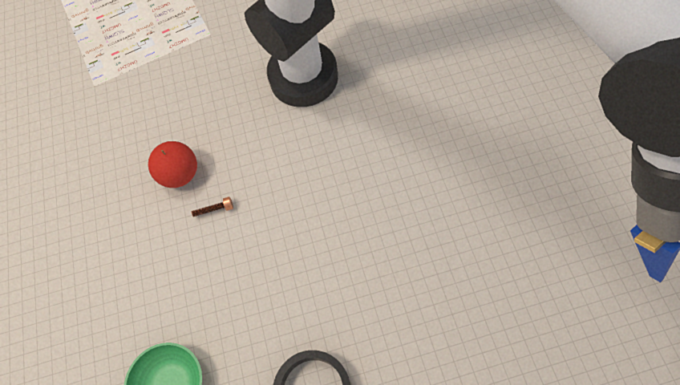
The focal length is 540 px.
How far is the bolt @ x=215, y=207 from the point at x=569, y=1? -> 54.8 centimeters.
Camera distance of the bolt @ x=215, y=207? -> 77.5 centimeters.
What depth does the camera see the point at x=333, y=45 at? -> 89.7 centimeters.
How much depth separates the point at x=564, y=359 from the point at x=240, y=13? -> 27.4 centimeters.
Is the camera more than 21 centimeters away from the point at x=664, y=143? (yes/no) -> Yes.
